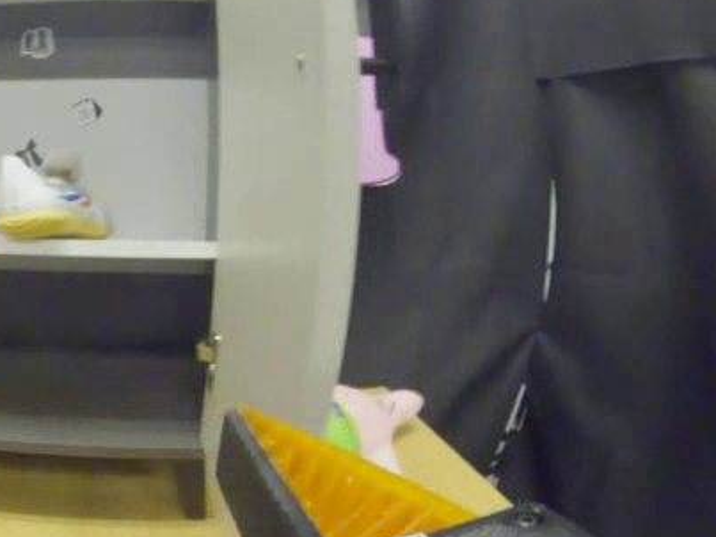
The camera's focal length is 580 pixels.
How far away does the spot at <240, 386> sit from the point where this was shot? roughly 35.1 centimeters
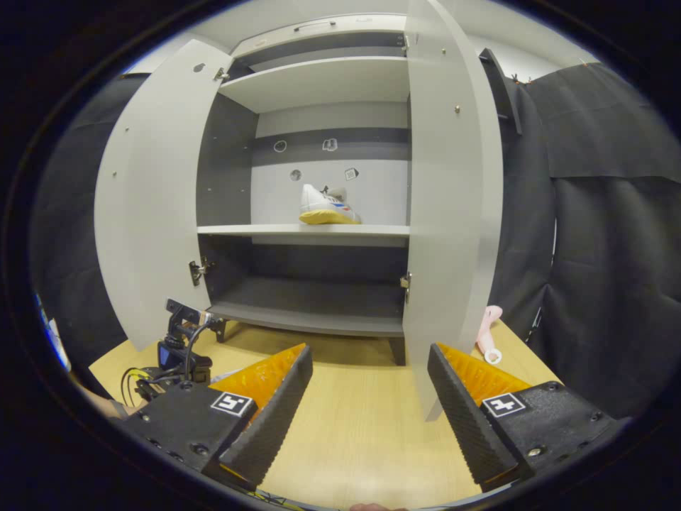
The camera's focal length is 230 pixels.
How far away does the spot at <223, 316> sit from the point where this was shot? roughly 43.9 centimeters
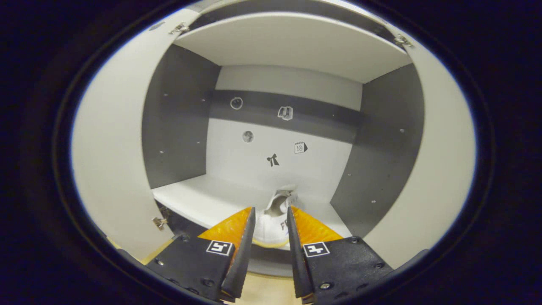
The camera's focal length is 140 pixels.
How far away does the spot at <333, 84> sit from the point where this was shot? roughly 32.4 centimeters
